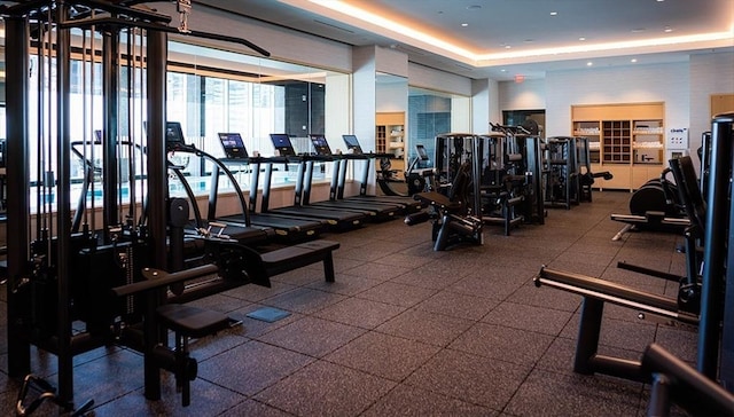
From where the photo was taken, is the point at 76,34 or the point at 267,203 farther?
the point at 267,203

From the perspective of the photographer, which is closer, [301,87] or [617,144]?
[301,87]

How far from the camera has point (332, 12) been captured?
26.6 feet

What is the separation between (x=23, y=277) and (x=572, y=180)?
1014 centimetres

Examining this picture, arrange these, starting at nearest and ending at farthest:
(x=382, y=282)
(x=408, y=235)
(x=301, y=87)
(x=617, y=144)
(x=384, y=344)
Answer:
(x=384, y=344) < (x=382, y=282) < (x=408, y=235) < (x=301, y=87) < (x=617, y=144)

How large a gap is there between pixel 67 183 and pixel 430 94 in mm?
13212

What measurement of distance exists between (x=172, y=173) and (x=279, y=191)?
2.09m

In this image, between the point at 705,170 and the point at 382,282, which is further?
the point at 382,282

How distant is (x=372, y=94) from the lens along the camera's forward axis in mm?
9984

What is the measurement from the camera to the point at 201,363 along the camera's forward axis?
3.04 metres

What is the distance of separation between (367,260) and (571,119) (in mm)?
10471

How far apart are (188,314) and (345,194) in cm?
775

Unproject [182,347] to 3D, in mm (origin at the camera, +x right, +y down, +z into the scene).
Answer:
(-867, 656, 2564)

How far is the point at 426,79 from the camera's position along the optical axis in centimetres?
1306

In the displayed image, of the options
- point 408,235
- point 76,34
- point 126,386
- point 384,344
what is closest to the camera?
point 126,386

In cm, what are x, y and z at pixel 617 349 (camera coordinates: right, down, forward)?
(150, 85, 326)

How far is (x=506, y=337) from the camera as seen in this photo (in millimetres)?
3449

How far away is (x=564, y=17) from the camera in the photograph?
9.35 m

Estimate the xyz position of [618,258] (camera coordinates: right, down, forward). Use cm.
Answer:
(275, 54, 594)

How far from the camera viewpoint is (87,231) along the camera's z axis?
278 centimetres

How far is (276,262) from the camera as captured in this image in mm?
4203

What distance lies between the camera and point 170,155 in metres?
6.07

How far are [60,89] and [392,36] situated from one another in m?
7.85
